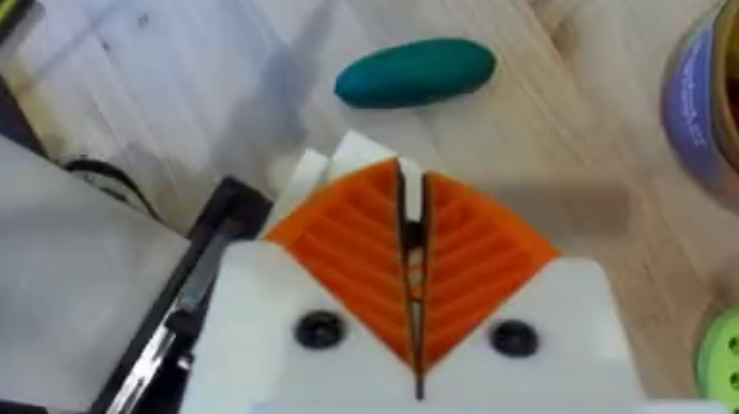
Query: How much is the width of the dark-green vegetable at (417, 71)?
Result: Somewhere near 3.6 centimeters.
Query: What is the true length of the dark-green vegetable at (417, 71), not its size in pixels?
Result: I'd guess 8.9 centimeters.
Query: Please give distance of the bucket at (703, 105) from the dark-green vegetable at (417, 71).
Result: Straight line: 14.5 centimeters.
